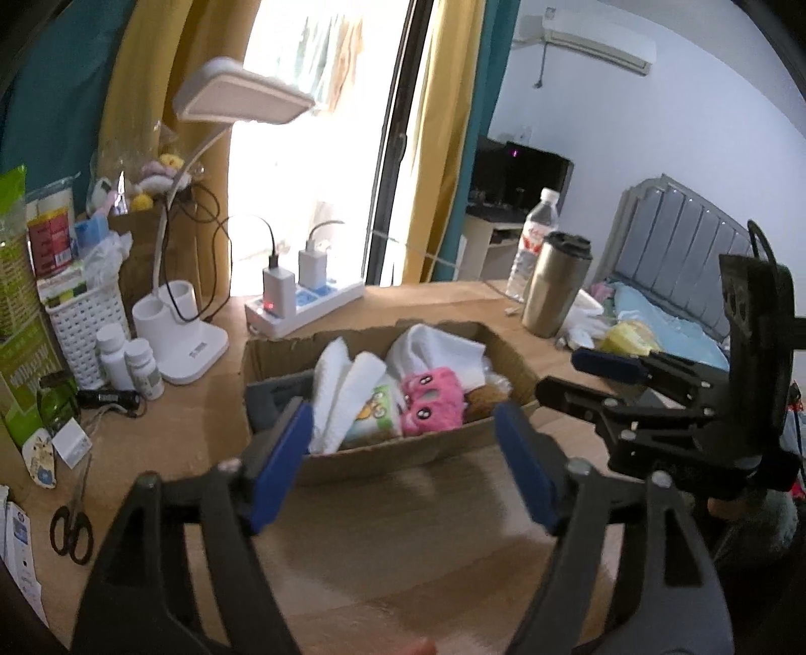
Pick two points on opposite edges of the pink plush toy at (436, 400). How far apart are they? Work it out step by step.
Real span ≈ 5.1 cm
Edges: (407, 405), (464, 396)
Apparent span = √((464 - 407)² + (405 - 396)²) = 58 px
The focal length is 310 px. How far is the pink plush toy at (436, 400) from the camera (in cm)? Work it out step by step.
Distance from the camera = focal length × real span / apparent span = 310 × 5.1 / 58 = 27.3 cm
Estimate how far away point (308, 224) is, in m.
1.753
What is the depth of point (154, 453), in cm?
19.5
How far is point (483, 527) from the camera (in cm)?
20.7
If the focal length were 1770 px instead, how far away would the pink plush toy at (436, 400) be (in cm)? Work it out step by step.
Distance from the camera = focal length × real span / apparent span = 1770 × 5.1 / 58 = 155.6 cm
